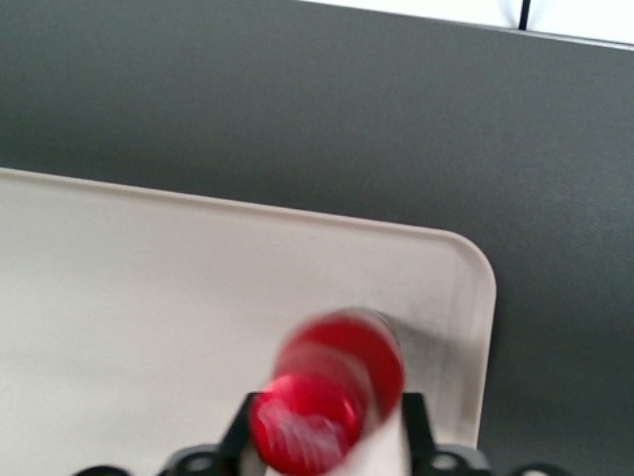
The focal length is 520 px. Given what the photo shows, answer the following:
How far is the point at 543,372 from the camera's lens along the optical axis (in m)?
0.29

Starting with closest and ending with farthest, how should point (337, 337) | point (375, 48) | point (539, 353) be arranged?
point (337, 337), point (539, 353), point (375, 48)

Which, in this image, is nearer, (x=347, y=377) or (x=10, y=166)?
(x=347, y=377)

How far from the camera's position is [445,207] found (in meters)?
0.30

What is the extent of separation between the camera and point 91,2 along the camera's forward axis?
0.34m

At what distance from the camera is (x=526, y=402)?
287 millimetres

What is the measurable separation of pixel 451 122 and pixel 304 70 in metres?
0.10

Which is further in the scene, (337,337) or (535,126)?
(535,126)

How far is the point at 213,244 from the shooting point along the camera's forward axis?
0.32 meters

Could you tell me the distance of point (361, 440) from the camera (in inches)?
5.06

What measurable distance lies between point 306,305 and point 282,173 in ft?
0.27

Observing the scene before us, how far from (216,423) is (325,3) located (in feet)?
0.87

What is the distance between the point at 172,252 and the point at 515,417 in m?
0.23

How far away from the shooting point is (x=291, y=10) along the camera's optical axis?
1.077ft

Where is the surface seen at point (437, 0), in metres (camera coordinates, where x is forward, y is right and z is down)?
(0.327, 0.078, -0.153)

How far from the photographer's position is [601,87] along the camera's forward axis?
30.1 centimetres

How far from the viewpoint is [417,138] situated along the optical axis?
311 millimetres

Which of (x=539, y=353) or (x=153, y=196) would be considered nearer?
(x=539, y=353)

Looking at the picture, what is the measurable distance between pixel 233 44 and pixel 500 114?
171 mm

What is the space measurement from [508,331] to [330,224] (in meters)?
0.12

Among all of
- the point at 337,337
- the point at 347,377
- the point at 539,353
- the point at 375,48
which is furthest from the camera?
the point at 375,48

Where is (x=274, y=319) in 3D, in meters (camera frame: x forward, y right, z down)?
(0.309, -0.025, 0.048)

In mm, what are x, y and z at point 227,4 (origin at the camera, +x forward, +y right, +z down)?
(333, -56, -148)
